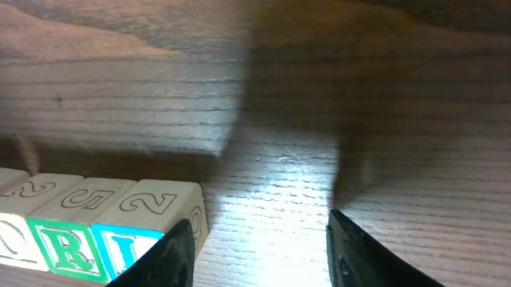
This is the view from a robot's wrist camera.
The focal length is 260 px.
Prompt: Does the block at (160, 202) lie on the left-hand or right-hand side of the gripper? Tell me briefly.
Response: Left, that's it.

